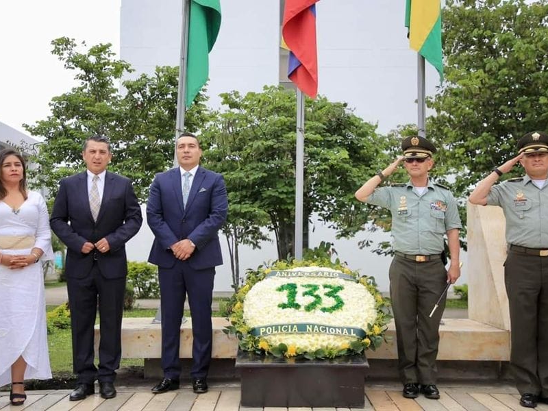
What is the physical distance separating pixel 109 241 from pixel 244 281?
1100 mm

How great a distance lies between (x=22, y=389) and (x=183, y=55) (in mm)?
2944

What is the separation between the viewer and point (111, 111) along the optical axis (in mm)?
10823

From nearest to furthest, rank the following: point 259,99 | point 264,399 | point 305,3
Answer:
point 264,399 → point 305,3 → point 259,99

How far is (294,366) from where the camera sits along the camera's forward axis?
3.66 meters

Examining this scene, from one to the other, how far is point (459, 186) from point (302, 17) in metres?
6.89

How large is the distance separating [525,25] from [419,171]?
25.5 ft

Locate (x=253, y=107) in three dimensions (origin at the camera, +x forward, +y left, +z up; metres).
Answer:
(9.75, 0.35, 1.65)

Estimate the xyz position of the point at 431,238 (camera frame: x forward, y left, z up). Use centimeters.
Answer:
(399, -110, -23)

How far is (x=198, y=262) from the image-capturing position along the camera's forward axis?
4.04m

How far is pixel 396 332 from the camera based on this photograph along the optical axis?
13.3 feet

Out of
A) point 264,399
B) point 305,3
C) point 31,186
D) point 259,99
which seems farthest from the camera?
point 31,186

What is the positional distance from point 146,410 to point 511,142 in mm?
8550

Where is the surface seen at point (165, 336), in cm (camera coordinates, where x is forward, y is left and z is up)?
(407, 77, -93)

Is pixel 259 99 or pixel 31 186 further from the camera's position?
pixel 31 186

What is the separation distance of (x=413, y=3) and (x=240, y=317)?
316 cm

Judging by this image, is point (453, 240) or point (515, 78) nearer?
point (453, 240)

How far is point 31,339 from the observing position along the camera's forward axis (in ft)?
12.7

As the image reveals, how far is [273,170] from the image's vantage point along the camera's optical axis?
9.38 meters

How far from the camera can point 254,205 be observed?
9526 millimetres

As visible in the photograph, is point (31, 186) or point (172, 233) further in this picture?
point (31, 186)

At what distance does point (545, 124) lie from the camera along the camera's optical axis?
9910 millimetres

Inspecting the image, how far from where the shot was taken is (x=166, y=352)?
406cm
